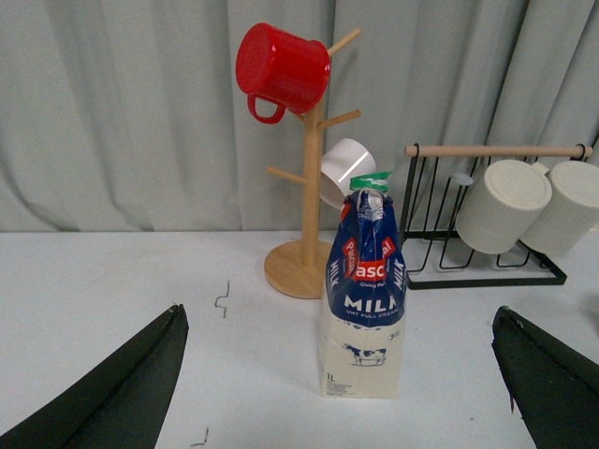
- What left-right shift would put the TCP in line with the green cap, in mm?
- The lateral shift required before the jaws line up with the green cap is 50 mm right.
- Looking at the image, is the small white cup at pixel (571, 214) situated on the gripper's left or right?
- Relative to the end effector, the small white cup at pixel (571, 214) falls on the right.
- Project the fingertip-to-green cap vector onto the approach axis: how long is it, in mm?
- In the pointing direction, the distance still to close between the jaws and the green cap is 191 mm.
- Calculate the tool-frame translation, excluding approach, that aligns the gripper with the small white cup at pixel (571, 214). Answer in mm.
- The alignment correction needed for the small white cup at pixel (571, 214) in the gripper frame is 301 mm right and 126 mm down.
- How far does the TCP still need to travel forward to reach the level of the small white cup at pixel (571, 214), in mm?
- Only counting the approach direction, the small white cup at pixel (571, 214) is forward of the fingertip plane by 295 mm.
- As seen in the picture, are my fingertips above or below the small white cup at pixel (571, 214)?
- In the picture, the fingertips are below the small white cup at pixel (571, 214).
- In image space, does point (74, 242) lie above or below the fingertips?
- Point (74, 242) appears above the fingertips in the photo.
